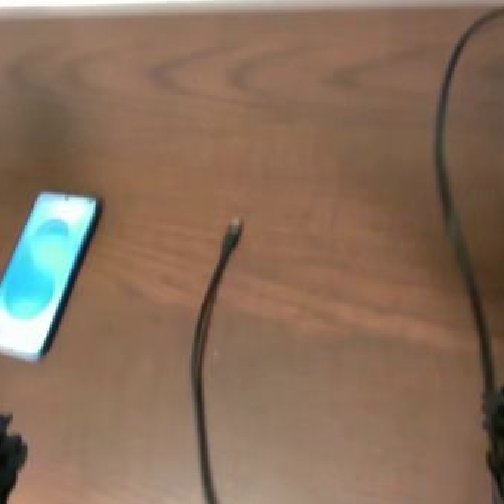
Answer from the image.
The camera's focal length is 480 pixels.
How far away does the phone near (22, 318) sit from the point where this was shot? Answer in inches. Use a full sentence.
The phone near (22, 318) appears at a camera distance of 17.0 inches.
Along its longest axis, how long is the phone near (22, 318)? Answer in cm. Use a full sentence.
The actual length of the phone near (22, 318) is close to 15.7 centimeters.
